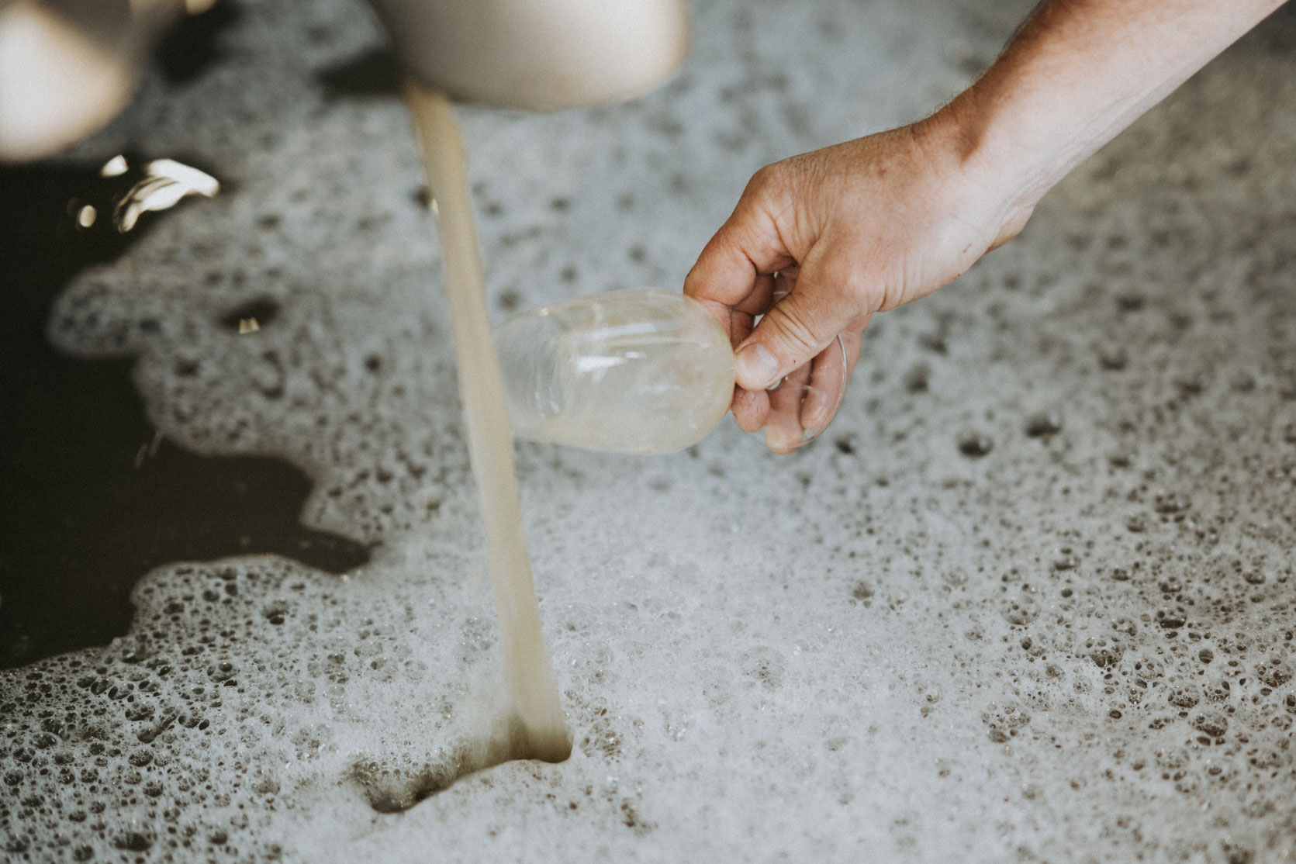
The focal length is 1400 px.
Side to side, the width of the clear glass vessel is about 2.6in.
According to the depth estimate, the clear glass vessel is 22.6in from the camera.
